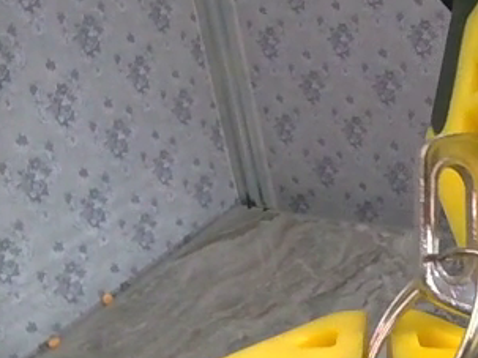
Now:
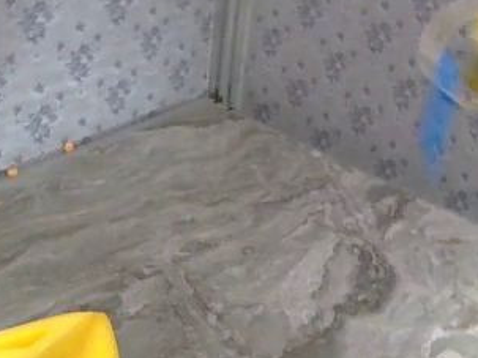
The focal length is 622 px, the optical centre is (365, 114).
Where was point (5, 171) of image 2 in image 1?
[46, 343]
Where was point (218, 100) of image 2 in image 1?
[251, 204]
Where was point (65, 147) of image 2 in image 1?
[104, 300]
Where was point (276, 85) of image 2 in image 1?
[304, 171]
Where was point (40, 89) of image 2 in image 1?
[59, 247]
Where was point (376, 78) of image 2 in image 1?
[399, 129]
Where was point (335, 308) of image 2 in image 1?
out of view
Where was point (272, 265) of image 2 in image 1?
out of view
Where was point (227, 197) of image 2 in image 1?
[278, 302]
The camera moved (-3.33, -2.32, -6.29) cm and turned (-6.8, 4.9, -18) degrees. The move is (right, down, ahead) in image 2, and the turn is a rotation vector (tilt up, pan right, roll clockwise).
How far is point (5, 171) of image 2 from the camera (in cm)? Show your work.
Match in image 1: (46, 343)
Lens distortion: small
Corrected for the turn = (46, 343) rotated by (6.8, -4.9, 18) degrees = (-60, 154)
Parallax in x = -60 − 5 = -65 px
Pixels from centre = -60 − 365 = -425 px
Depth = (focal length × move right − pixels from centre × move ahead) / parallax = (622 × (-3.33) − (-425) × (-6.29)) / (-65) = (-2071.26 − 2673.25) / (-65) = -4744.51 / (-65) = 73.0 cm
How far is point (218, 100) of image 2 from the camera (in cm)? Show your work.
Match in image 1: (251, 204)
Lens distortion: small
Corrected for the turn = (251, 204) rotated by (6.8, -4.9, 18) degrees = (186, 83)
Parallax in x = 186 − 218 = -32 px
Pixels from centre = 186 − 365 = -179 px
Depth = (focal length × move right − pixels from centre × move ahead) / parallax = (622 × (-3.33) − (-179) × (-6.29)) / (-32) = (-2071.26 − 1125.91) / (-32) = -3197.17 / (-32) = 99.9 cm
